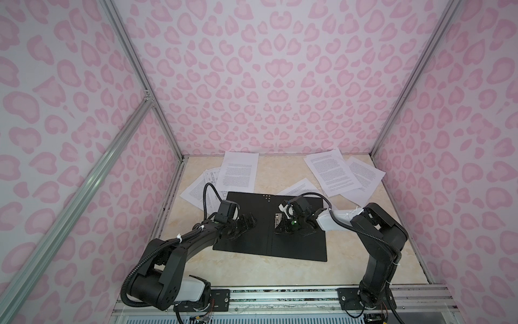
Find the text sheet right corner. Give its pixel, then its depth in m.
(370, 177), 1.118 m
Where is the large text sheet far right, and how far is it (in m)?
(331, 171), 1.153 m
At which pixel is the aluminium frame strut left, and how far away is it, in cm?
(143, 105), 89.1 cm
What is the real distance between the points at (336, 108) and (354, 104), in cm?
8.7
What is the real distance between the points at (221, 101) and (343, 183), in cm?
76.8
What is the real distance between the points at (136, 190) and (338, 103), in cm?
103.5
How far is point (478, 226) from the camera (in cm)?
66.5
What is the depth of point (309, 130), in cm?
113.4
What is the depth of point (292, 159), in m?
1.219
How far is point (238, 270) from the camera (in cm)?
82.0
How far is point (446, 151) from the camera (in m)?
0.779
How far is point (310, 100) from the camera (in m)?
1.001
